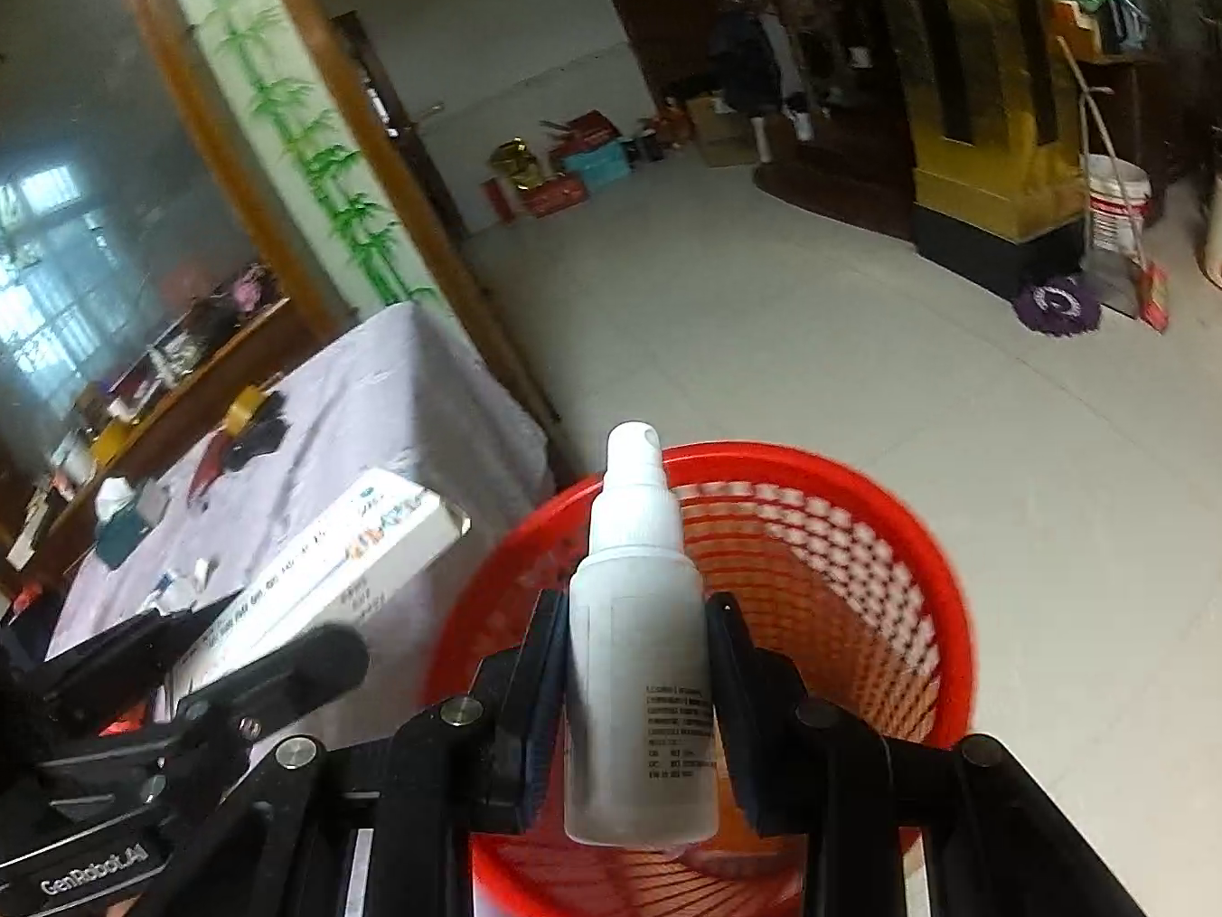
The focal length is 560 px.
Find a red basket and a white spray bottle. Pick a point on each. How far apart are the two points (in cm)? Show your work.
Red basket: at (867, 561), depth ≈ 21.1 cm
White spray bottle: at (637, 651), depth ≈ 10.5 cm
Difference across the image ≈ 9.5 cm
Depth difference = 21.1 − 10.5 = 10.6 cm
Distance = √(difference across the image² + depth difference²) = √(9.5² + 10.6²) = 14.2 cm
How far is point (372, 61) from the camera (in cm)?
300.9
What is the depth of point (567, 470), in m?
1.586
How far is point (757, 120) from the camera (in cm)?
261.5
